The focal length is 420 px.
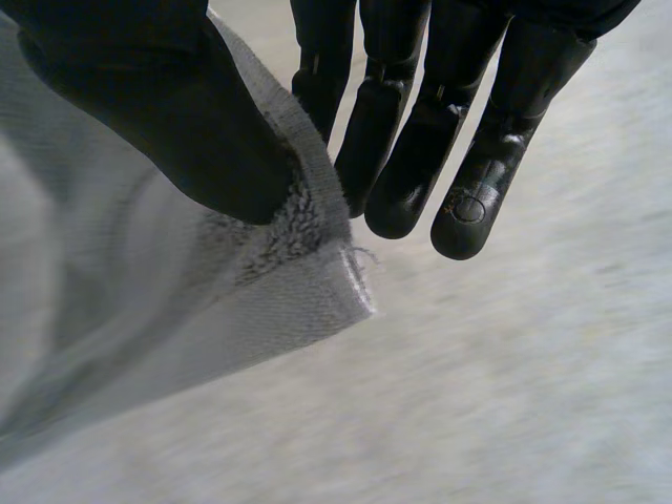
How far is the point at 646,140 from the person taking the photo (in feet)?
1.845

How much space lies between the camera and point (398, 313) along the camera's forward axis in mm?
550

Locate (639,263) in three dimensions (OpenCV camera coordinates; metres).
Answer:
(0.411, 0.019, 0.548)

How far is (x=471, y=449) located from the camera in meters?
0.520

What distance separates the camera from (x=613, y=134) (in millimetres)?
563

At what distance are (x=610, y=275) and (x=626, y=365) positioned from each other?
11.8cm

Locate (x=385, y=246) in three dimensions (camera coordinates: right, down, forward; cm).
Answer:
(7.3, -0.3, 56.5)

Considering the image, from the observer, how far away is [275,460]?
50.2 cm

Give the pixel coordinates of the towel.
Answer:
(273, 294)

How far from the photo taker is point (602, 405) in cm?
52.7

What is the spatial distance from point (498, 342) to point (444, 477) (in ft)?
0.597

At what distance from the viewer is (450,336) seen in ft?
1.791

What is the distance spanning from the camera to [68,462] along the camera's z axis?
476 millimetres

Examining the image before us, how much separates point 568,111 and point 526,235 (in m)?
0.183

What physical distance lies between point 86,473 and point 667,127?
869 mm
